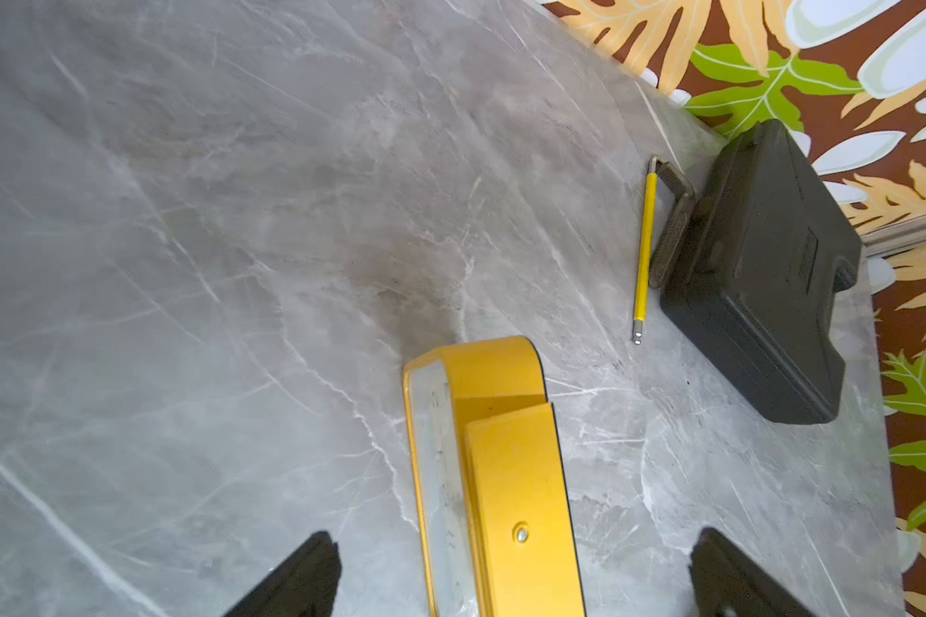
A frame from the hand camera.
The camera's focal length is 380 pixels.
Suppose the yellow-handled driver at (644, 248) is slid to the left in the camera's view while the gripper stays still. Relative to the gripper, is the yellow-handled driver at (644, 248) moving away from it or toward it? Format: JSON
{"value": "toward it"}
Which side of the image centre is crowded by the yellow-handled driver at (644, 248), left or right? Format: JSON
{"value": "right"}
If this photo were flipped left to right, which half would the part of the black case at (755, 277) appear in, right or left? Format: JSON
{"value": "left"}
